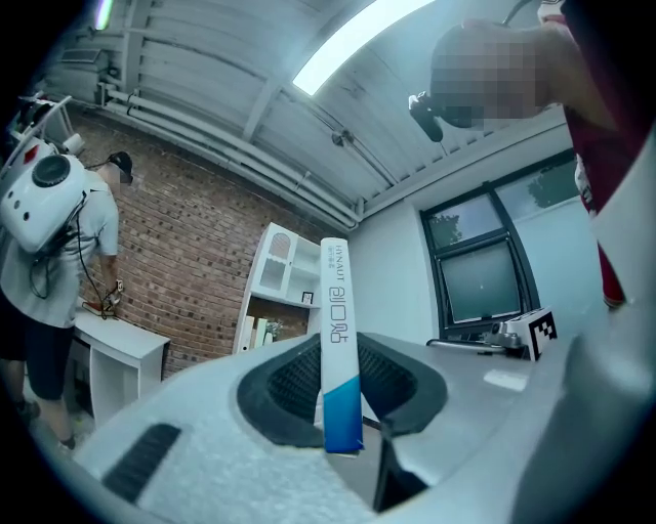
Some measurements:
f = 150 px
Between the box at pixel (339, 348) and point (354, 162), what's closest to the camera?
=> box at pixel (339, 348)
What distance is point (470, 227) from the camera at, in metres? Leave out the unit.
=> 1.38
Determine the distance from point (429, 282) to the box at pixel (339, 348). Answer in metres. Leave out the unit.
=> 1.61
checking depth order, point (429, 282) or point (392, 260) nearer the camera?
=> point (429, 282)
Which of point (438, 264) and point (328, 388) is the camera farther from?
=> point (438, 264)
